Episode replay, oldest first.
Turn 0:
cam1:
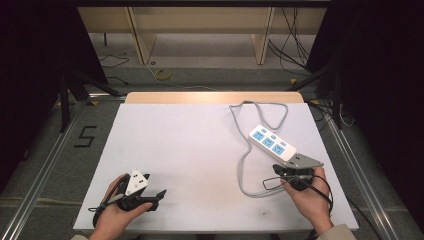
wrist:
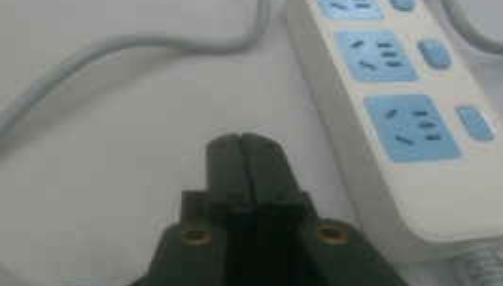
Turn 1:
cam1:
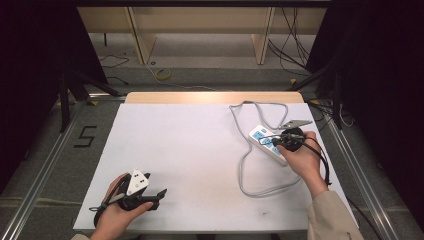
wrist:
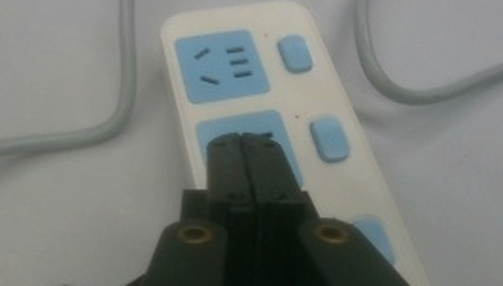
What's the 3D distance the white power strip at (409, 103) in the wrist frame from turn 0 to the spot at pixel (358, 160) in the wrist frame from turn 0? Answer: approx. 3.5 cm
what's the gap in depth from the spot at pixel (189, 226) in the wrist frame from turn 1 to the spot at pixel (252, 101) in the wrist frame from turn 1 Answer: approx. 9.2 cm
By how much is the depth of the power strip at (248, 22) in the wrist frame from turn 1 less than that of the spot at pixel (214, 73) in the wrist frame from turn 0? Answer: 3.0 cm
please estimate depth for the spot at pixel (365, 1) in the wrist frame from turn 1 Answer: approx. 21.0 cm
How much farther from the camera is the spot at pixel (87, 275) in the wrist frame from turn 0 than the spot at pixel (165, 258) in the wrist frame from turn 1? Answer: 8.4 cm
